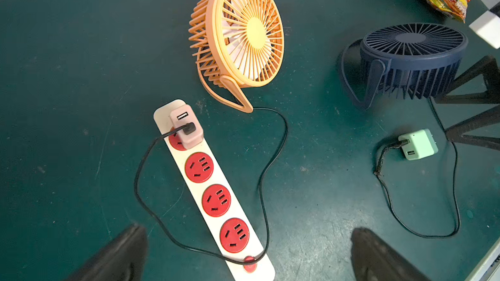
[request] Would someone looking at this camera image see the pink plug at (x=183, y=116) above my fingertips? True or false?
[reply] True.
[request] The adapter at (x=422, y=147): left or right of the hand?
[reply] My answer: right.
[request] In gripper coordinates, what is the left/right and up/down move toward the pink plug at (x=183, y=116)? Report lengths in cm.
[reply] It's 7.5 centimetres left and 2.1 centimetres down in the gripper's frame.
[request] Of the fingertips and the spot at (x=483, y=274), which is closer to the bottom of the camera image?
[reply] The spot at (x=483, y=274) is nearer the bottom of the camera image than the fingertips.
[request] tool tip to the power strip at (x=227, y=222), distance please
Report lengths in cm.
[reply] roughly 18.1 centimetres
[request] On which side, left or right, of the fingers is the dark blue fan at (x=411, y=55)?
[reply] Right, as far as I can tell.
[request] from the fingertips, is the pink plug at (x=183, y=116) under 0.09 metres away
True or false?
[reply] False
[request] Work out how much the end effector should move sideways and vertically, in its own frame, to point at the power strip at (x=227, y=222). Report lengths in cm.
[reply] Shift 2.6 centimetres left and 13.6 centimetres down.
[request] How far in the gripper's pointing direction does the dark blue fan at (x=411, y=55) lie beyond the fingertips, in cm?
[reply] Still 23.0 centimetres.
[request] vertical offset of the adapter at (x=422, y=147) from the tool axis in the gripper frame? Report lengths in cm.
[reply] The gripper's vertical error to the adapter at (x=422, y=147), expressed in its own frame, is 10.6 centimetres down.
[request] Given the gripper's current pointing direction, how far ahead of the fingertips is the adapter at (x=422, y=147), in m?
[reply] Looks like 0.221 metres.
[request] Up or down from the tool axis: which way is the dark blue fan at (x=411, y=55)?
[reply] You'd move up.
